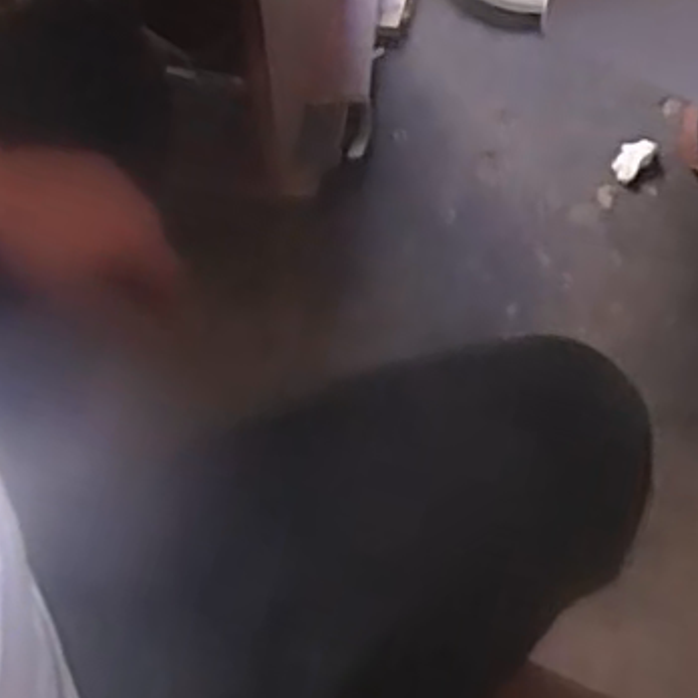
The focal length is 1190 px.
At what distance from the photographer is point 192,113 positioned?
4.092 feet

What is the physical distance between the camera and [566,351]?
0.687 metres

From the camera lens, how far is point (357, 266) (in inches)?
49.16

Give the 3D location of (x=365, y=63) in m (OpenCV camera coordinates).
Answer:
(0.018, -0.324, 1.326)

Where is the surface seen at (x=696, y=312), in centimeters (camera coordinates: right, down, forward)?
(33.5, -3.8, 117.2)

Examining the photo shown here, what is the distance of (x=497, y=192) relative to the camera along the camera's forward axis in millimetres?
1285

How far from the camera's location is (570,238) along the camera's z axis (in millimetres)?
1249

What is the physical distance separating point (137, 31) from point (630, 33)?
0.504 meters

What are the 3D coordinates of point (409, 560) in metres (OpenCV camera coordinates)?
(0.030, 0.104, 0.614)

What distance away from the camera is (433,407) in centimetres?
64.9

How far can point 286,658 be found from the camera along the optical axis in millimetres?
589

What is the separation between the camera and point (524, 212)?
4.155ft

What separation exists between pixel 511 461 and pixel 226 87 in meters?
0.717

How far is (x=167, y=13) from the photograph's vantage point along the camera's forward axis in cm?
121.8

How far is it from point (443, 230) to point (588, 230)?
15.1cm
